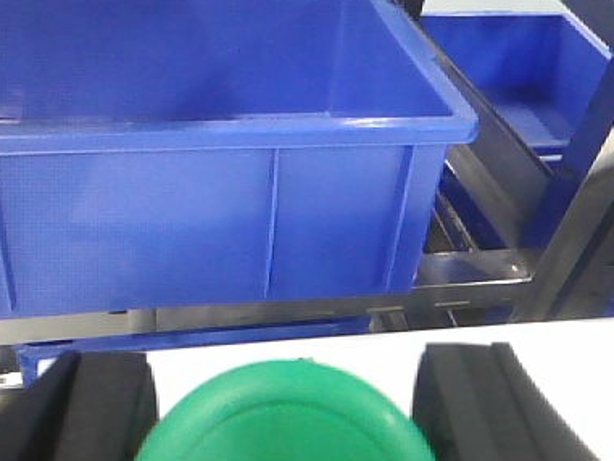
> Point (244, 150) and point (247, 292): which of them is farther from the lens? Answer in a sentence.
Seen from the camera, of point (244, 150) and point (247, 292) the further one is point (247, 292).
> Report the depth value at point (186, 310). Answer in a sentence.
The z-distance from the camera to point (186, 310) is 25 inches.
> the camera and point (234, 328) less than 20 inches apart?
No
